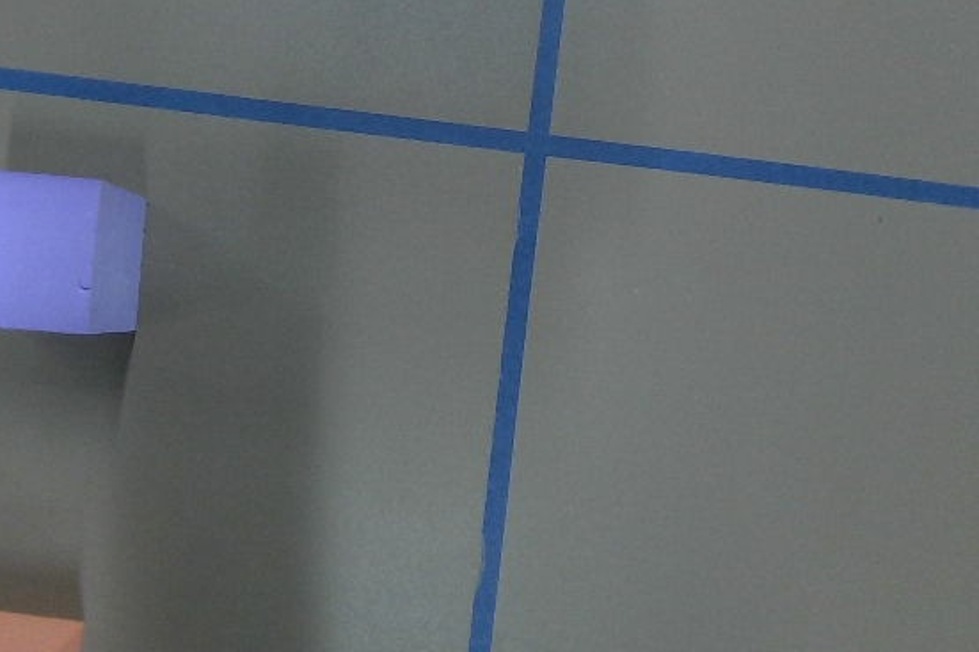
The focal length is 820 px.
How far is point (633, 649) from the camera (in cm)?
37.8
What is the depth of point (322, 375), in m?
0.377
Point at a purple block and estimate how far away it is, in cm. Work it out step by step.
Position in the image: (38, 249)
Opposite edges: (31, 330), (44, 174)
Span in the image = sqrt((44 - 31)^2 + (330 - 174)^2) = 157 px
Real span: about 6.0 cm
Distance = focal length * real span / span in the image = 820 * 6.0 / 157 = 31.3 cm
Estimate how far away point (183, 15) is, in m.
0.380
